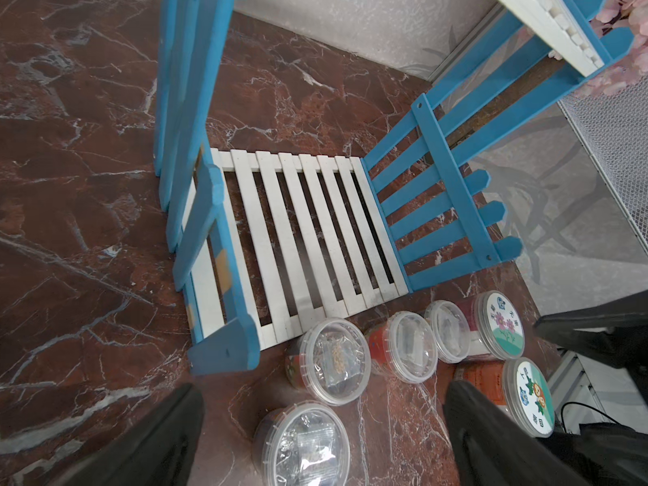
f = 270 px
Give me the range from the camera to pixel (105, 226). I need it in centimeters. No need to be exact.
24
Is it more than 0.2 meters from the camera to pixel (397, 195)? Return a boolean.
true
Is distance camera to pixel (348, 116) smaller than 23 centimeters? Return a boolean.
false
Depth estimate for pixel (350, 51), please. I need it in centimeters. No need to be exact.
58
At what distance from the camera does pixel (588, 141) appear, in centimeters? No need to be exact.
49
